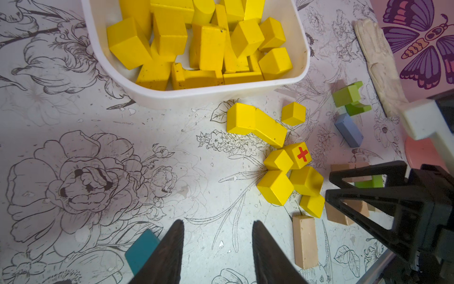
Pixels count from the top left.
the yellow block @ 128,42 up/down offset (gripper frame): Up by 9.7 cm
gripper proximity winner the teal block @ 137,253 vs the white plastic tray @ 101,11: The teal block
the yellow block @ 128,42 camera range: 15.2 cm
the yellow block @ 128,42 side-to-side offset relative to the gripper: Left by 8.6 cm
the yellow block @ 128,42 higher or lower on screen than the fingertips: Higher
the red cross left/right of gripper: Right
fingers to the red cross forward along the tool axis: 13.4 cm
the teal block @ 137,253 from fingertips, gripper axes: Left by 7.8 cm, down by 7.3 cm, forward by 2.8 cm
